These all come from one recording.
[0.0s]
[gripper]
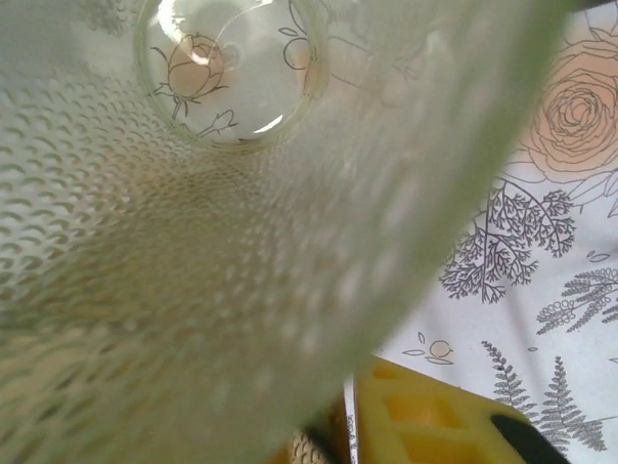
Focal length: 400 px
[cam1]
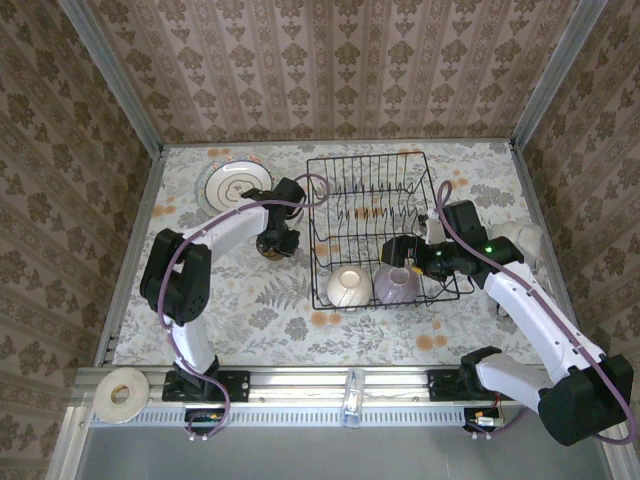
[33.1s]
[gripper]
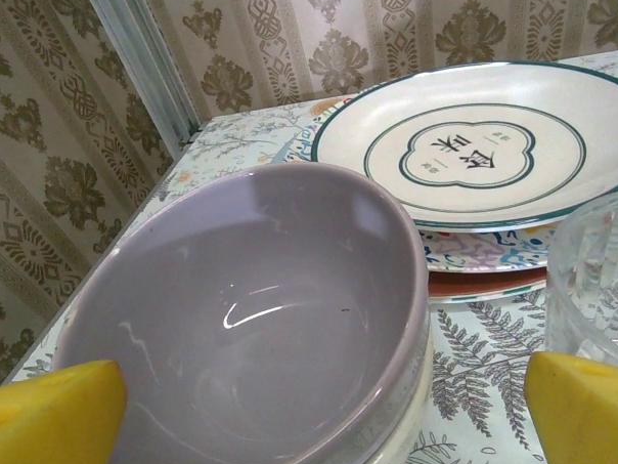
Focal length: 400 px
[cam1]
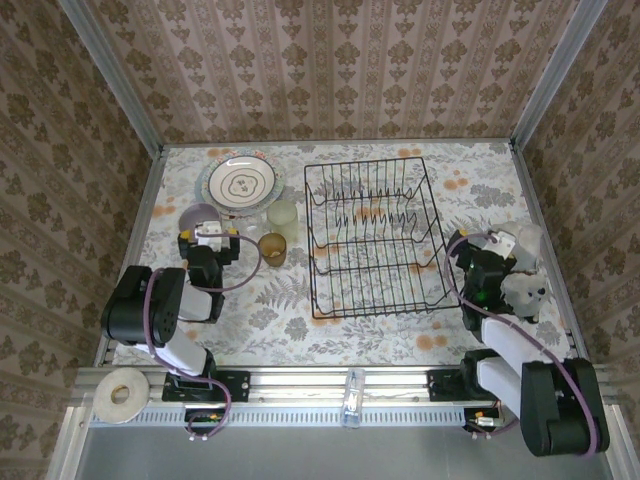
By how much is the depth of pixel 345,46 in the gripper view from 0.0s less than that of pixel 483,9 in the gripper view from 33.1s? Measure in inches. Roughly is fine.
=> 11 inches
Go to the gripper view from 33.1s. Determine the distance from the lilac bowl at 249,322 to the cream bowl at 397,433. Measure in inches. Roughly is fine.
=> 3 inches
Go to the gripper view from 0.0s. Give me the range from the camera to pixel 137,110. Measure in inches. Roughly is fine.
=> 5 inches
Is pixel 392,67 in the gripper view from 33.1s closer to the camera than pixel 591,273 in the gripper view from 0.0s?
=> No
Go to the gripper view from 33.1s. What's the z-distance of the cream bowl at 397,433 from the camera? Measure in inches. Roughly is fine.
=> 4 inches
